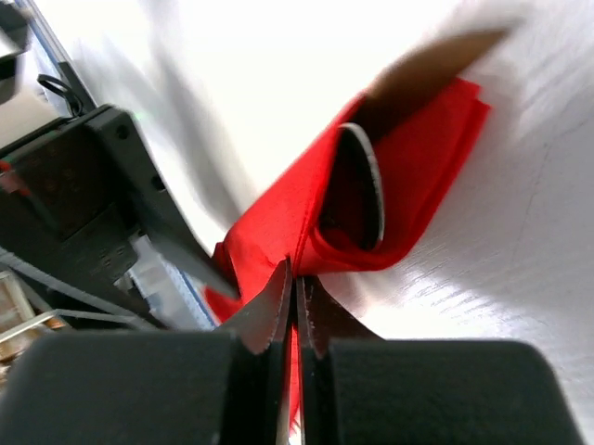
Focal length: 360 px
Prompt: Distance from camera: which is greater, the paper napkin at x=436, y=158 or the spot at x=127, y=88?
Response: The spot at x=127, y=88.

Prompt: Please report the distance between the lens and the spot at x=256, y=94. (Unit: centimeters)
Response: 16.2 centimeters.

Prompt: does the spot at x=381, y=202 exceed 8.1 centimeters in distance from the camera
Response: Yes.

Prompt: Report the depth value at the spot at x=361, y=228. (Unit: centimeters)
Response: 12.6 centimeters.

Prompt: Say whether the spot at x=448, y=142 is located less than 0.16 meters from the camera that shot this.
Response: Yes.

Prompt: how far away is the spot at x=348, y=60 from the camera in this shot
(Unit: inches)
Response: 4.6 inches.

